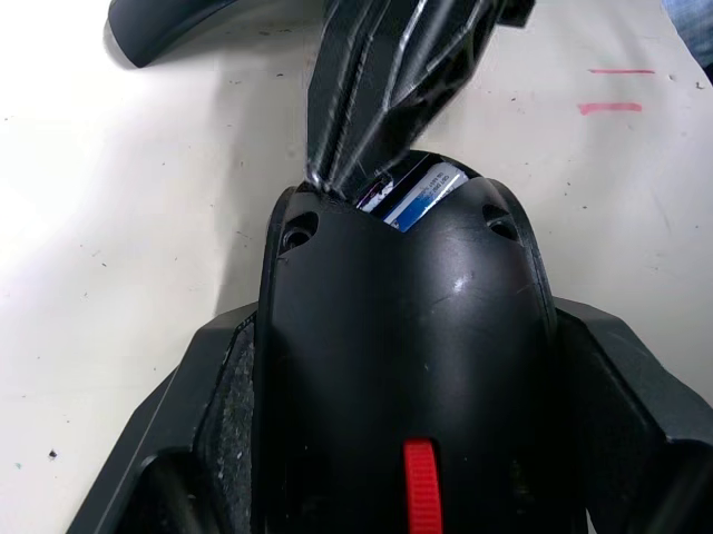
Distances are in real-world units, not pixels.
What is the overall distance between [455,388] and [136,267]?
8.8 cm

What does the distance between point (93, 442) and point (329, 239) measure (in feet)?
0.223

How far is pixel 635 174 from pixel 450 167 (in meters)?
0.072

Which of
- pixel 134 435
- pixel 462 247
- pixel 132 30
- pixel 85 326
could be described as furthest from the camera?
pixel 132 30

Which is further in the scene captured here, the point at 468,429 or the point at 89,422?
the point at 89,422

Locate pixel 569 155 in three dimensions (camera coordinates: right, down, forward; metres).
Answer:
(0.067, -0.036, 0.135)

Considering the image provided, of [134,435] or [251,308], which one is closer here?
[134,435]

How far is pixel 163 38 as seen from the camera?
0.506ft

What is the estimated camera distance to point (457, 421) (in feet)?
0.233

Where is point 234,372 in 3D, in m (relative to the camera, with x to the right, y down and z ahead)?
(-0.020, 0.017, 0.070)

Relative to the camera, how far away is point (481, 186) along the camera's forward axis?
0.094 metres

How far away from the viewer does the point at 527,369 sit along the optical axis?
76 mm

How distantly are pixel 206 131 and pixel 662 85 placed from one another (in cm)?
15.8

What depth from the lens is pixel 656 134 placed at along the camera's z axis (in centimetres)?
13.9

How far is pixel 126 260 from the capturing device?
4.56 inches

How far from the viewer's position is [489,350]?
76mm

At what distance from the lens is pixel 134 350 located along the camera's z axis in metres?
0.103

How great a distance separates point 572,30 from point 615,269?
11.1 centimetres

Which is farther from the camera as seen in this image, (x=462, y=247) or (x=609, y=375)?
(x=462, y=247)

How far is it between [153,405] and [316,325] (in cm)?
2.9

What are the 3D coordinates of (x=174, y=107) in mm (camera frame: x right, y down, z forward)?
(-62, -55, 145)

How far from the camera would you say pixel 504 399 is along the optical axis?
0.073 m

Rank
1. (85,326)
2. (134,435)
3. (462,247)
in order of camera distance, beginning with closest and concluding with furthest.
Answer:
(134,435), (462,247), (85,326)
